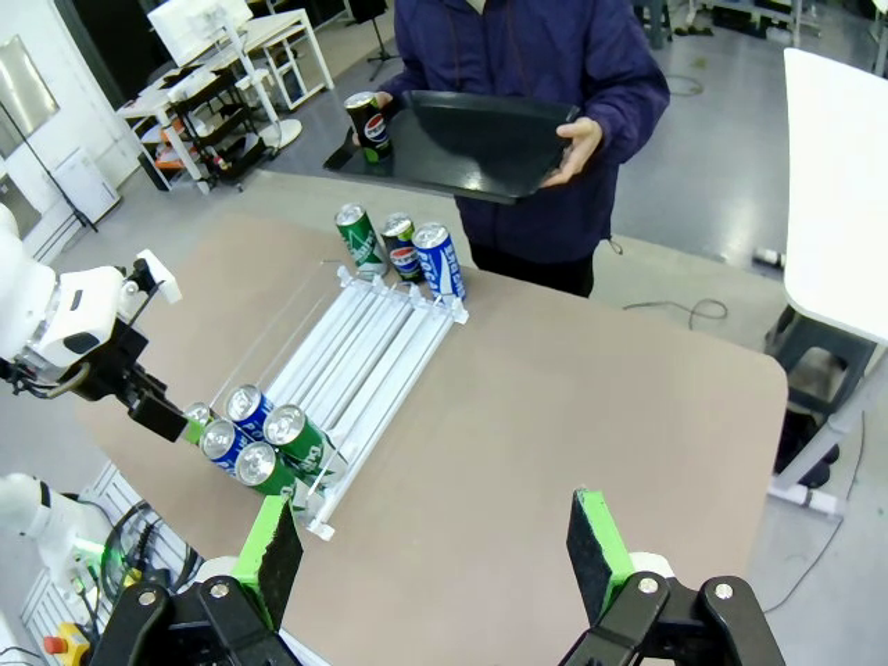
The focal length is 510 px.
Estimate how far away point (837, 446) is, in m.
1.106
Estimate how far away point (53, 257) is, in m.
3.307
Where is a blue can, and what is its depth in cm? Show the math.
Pixel: (433, 242)
Opposite edges: (424, 268), (455, 258)
Apparent span = sqrt((455 - 424)^2 + (268 - 258)^2) = 33 px
Real span ≈ 4.7 cm
Depth = focal length * real span / apparent span = 510 * 4.7 / 33 = 72.6 cm
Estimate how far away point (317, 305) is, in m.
0.894
